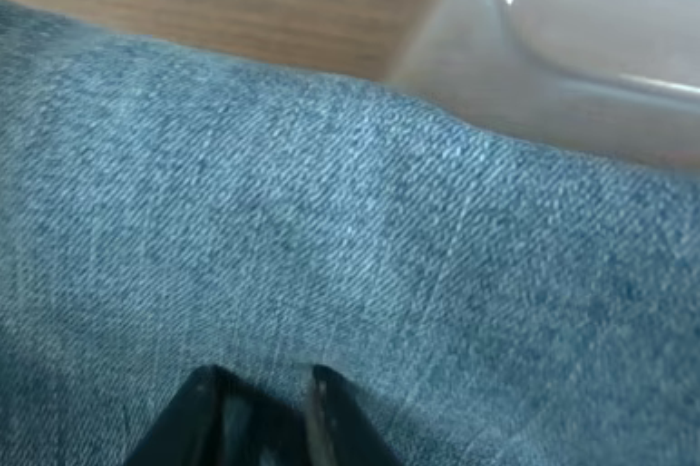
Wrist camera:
Align with the denim at 93,211: left or right?
Answer: left
How far must the jaws travel forward to reach the level of the denim at 93,211? (in m)
Answer: 0.028
